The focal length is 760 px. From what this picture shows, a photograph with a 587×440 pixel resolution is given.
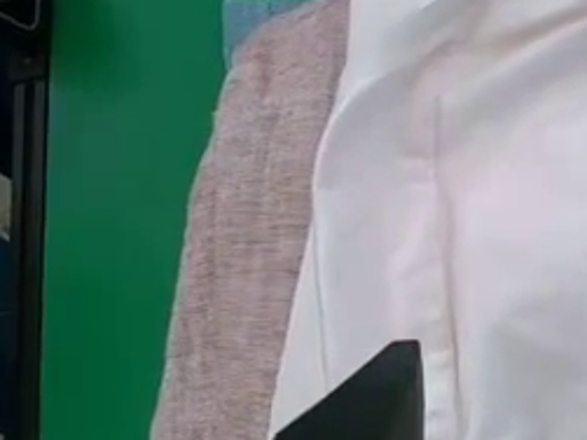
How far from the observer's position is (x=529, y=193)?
198 millimetres

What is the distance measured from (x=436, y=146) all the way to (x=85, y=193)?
23.5 centimetres

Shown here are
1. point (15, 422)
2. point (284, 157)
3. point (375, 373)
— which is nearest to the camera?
point (375, 373)

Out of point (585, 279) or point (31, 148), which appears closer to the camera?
point (585, 279)

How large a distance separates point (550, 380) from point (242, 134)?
5.28 inches

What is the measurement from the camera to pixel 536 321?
0.608ft

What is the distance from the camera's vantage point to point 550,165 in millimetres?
198

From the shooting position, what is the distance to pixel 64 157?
411 millimetres

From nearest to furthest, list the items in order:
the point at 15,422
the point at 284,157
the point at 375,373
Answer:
the point at 375,373, the point at 284,157, the point at 15,422

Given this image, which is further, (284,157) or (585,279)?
(284,157)

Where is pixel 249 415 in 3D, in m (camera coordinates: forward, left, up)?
(0.242, 0.013, -0.061)

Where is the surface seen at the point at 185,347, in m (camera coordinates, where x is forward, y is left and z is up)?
(0.269, 0.035, -0.044)

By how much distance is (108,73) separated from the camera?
16.04 inches

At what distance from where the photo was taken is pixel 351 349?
0.212m

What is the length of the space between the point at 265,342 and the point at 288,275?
0.023m

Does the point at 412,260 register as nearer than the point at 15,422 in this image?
Yes

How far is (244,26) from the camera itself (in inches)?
12.92

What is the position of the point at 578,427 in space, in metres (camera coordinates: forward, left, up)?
(0.181, -0.072, -0.053)

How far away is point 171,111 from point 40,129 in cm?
7.4

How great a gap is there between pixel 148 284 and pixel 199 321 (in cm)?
12.0

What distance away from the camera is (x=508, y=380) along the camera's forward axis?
0.613ft

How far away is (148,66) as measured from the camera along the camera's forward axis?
39.8 cm
